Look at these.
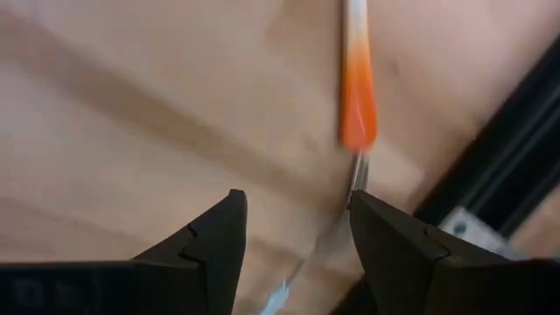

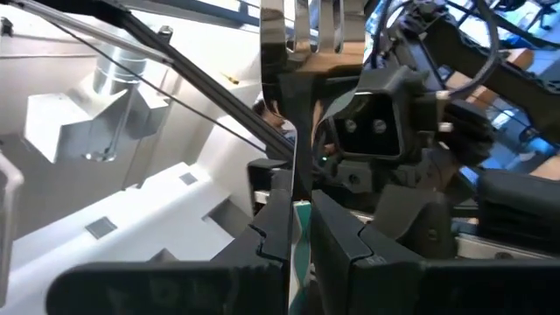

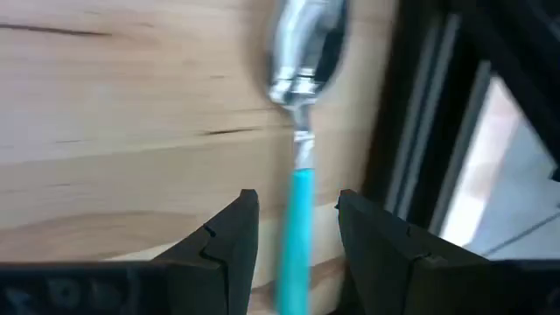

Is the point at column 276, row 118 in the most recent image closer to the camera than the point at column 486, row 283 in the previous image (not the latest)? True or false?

false

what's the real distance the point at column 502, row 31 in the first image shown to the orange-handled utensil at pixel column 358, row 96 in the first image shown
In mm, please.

about 105 mm

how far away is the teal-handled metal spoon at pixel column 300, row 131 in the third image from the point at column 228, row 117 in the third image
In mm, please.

about 33 mm

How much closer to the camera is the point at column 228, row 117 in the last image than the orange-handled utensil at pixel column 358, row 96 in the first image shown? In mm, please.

33 mm

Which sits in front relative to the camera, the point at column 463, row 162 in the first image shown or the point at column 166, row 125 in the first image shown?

the point at column 166, row 125 in the first image shown

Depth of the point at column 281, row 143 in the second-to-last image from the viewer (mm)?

about 608 mm

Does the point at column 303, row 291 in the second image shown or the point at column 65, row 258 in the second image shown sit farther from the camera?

the point at column 65, row 258 in the second image shown

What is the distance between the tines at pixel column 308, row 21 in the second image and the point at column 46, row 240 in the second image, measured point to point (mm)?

about 3415 mm

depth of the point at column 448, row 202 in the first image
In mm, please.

about 187 mm

